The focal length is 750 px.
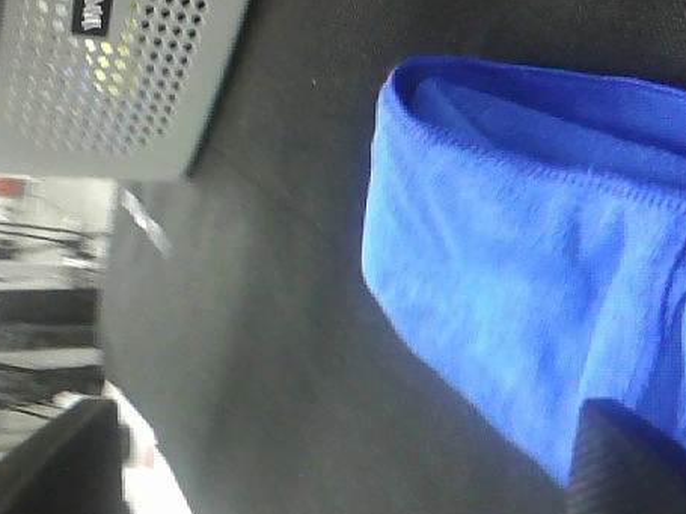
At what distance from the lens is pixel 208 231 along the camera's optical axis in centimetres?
49.9

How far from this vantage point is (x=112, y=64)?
0.445 m

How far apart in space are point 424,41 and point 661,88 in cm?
11.5

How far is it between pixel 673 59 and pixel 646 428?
14.3 cm

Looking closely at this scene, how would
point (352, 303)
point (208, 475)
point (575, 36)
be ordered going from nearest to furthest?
point (575, 36) < point (352, 303) < point (208, 475)

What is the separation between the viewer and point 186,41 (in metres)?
0.446

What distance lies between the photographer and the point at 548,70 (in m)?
0.236

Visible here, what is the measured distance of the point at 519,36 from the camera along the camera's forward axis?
0.853 ft

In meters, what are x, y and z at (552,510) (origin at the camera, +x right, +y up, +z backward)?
(0.070, -0.085, -0.253)

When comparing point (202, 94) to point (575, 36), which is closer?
point (575, 36)

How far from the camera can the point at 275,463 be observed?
0.423 metres

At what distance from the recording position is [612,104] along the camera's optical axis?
0.725ft

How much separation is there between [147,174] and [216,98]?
8.0cm

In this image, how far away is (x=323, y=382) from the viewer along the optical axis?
0.375 meters

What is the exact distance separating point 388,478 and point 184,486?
0.849 ft

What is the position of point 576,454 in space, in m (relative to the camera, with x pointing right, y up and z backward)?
(0.036, -0.031, -0.118)

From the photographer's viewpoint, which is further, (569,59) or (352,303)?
(352,303)
